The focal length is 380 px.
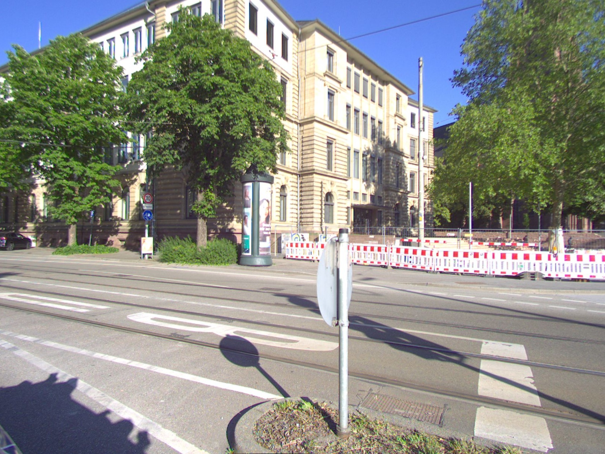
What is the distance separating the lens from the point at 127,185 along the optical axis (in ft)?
101

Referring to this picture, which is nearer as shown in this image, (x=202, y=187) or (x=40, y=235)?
(x=202, y=187)

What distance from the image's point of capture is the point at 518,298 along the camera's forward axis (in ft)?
33.4

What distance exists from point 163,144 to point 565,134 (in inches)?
1127

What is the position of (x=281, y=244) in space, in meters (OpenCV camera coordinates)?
(-1.53, 1.21, 26.71)

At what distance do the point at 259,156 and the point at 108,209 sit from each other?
21117 mm

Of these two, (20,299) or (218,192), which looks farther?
(218,192)

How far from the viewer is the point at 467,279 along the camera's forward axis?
47.2 ft

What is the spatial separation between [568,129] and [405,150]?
916 inches

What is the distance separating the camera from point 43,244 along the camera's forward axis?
1410 inches

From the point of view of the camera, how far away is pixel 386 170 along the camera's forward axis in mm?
44558

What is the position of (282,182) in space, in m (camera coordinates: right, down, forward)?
(-1.73, -3.65, 31.41)

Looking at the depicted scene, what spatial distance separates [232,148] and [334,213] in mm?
19611

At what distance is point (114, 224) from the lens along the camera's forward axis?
103ft

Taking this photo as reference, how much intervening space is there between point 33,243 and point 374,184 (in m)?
36.3

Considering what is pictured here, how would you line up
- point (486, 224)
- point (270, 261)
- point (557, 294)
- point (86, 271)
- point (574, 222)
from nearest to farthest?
point (557, 294), point (86, 271), point (270, 261), point (486, 224), point (574, 222)

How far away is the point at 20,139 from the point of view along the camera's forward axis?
74.5 feet

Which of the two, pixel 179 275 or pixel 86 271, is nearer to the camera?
pixel 179 275

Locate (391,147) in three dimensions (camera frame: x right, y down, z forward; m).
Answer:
(10.51, -9.16, 45.45)

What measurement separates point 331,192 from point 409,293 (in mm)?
24406

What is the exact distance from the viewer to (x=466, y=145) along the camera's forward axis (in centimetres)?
2784

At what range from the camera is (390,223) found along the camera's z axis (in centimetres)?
4447

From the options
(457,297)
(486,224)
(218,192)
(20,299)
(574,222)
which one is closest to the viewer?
(20,299)
